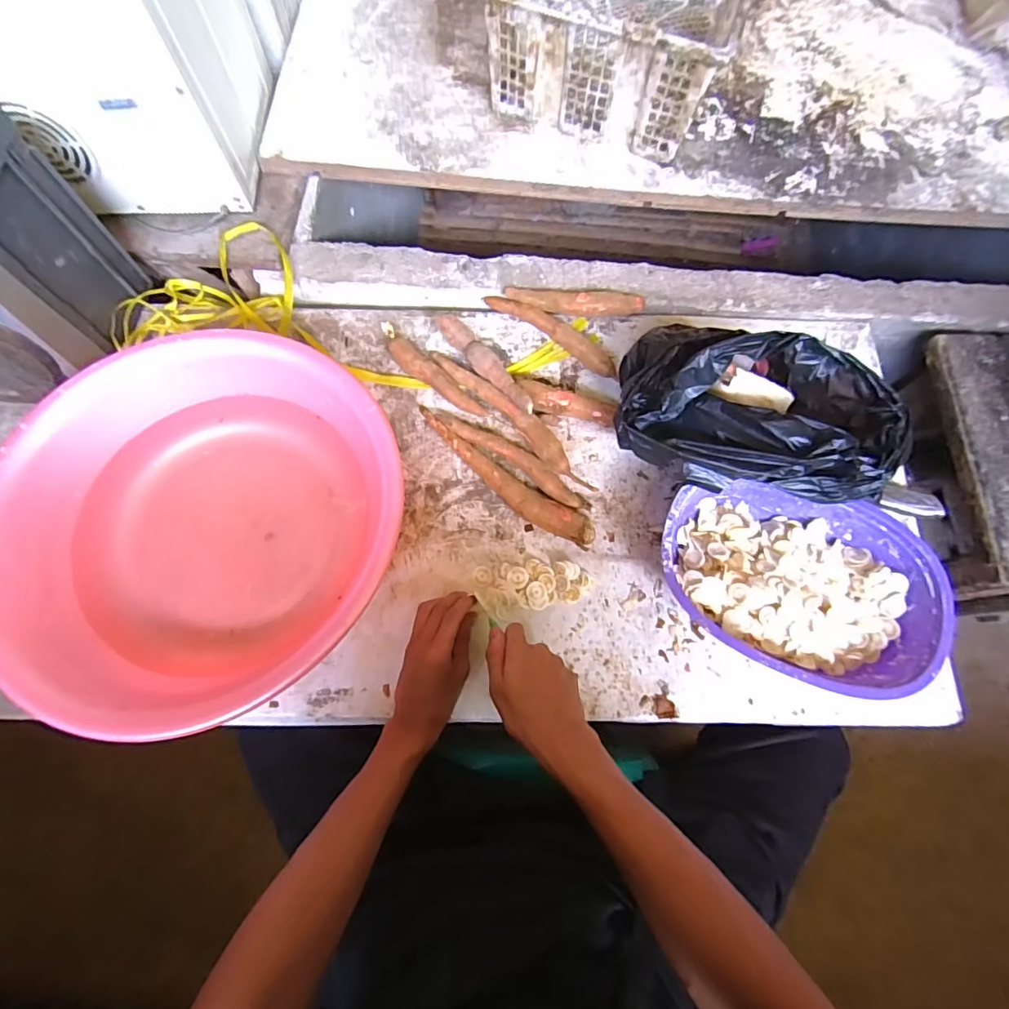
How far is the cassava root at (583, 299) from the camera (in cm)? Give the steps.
Edge pixels: (507, 298), (645, 302)
Physical size ≈ 19.8 cm
Apparent size = √((645 - 507)² + (302 - 298)²) = 138 px
Focal length ≈ 490 px
Distance from the camera = focal length · physical size / apparent size = 490 · 19.8 / 138 = 70.3 cm
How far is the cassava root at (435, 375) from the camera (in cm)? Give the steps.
Edge pixels: (382, 325), (483, 416)
Physical size ≈ 18.4 cm
Apparent size = √((483 - 382)² + (416 - 325)²) = 136 px
Distance from the camera = focal length · physical size / apparent size = 490 · 18.4 / 136 = 66.3 cm
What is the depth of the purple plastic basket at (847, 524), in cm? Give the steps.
Edge pixels: (662, 563), (956, 617)
Physical size ≈ 33.8 cm
Apparent size = √((956 - 662)² + (617 - 563)²) = 299 px
Distance from the camera = focal length · physical size / apparent size = 490 · 33.8 / 299 = 55.4 cm
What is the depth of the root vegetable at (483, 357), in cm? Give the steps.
Edge pixels: (441, 315), (532, 411)
Physical size ≈ 17.8 cm
Apparent size = √((532 - 441)² + (411 - 315)²) = 132 px
Distance from the camera = focal length · physical size / apparent size = 490 · 17.8 / 132 = 66.1 cm
